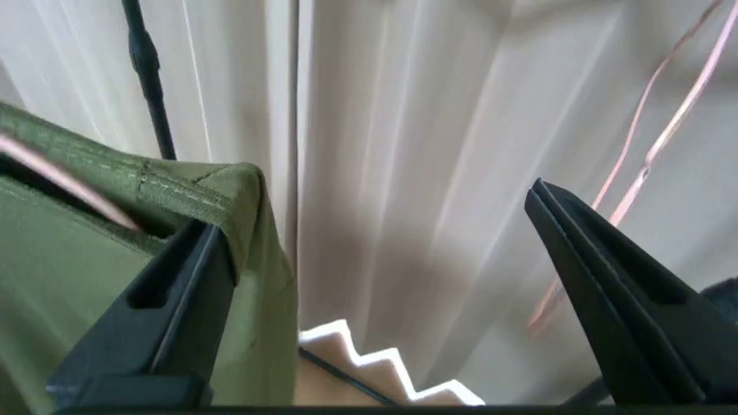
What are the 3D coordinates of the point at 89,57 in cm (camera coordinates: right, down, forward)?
(-54.8, -30.1, 73.3)

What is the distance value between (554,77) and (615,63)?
0.064 meters

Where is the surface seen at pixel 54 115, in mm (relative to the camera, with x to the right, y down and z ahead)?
(-761, -230, 906)

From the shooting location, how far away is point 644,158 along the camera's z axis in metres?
0.476

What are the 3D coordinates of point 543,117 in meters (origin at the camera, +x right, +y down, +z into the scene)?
(0.232, -0.123, 0.497)

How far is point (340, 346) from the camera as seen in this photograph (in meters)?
1.071

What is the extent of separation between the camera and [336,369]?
103.4 cm

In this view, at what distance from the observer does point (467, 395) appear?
103.1 centimetres

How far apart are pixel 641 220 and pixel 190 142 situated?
33.21 inches

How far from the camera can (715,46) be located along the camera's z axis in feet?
1.264

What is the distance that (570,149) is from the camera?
0.509 meters

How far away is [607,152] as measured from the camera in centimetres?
49.3

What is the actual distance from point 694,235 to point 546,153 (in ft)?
0.720

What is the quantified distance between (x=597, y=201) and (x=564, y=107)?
0.496 ft

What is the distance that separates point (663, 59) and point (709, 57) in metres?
0.038

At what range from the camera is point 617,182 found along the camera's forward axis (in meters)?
0.509

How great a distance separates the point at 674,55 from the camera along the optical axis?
1.326 ft

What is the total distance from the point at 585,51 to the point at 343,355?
3.005ft
